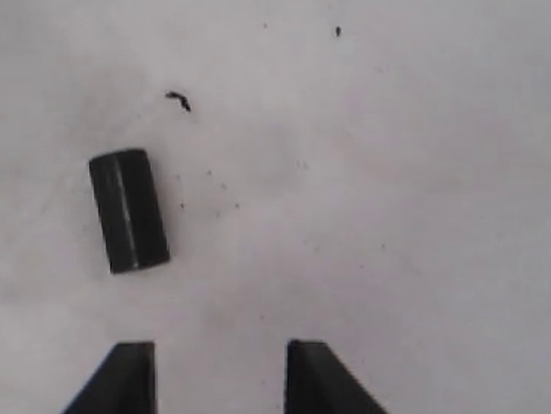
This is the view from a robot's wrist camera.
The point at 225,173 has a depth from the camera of 22.5cm.
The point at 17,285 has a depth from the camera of 20.5cm.
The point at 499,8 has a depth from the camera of 25.7cm.
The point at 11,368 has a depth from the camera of 20.3cm.
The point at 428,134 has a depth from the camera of 24.5cm.
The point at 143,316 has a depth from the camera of 21.4cm.
